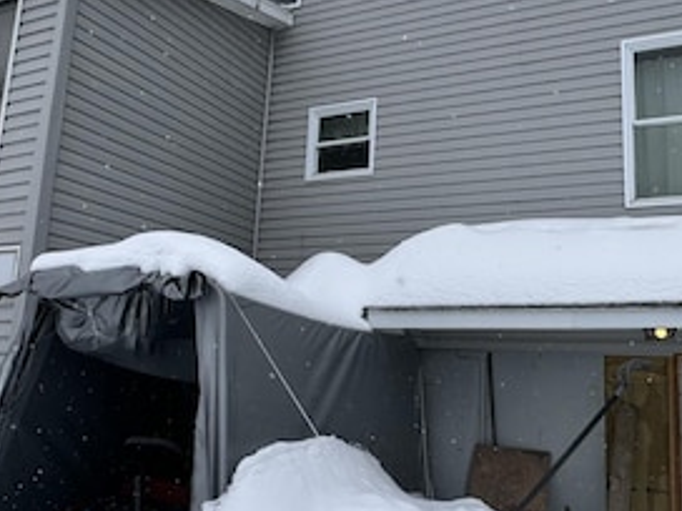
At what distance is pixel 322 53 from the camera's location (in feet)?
30.7

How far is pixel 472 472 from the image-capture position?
22.9ft

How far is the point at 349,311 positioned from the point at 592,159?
117 inches

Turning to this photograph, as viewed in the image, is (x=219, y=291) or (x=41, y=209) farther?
(x=41, y=209)

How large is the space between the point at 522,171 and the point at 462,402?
2.53 m

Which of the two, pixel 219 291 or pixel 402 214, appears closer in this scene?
pixel 219 291

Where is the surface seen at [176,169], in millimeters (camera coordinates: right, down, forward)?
(-1770, -955, 8228)

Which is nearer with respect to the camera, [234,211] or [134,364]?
[134,364]

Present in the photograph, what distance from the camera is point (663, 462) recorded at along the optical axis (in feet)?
20.4

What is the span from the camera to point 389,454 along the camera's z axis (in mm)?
6676

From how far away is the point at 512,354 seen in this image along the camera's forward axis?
709 cm

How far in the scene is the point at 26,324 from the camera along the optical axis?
5563 mm

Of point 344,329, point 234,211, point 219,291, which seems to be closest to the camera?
point 219,291

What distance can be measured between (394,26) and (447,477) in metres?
5.33

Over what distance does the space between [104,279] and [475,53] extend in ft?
16.6

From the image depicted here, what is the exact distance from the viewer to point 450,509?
4866mm

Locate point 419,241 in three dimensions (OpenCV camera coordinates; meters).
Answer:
(0.83, -0.14, 7.26)

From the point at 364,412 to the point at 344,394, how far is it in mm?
359

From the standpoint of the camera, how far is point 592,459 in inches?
258

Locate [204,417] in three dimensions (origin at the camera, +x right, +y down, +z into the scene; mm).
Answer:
(-858, 1049, 4795)

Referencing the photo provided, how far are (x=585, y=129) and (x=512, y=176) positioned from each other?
90 centimetres

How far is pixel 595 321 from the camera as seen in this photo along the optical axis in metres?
5.62

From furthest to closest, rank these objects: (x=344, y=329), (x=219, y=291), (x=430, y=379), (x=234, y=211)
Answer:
1. (x=234, y=211)
2. (x=430, y=379)
3. (x=344, y=329)
4. (x=219, y=291)
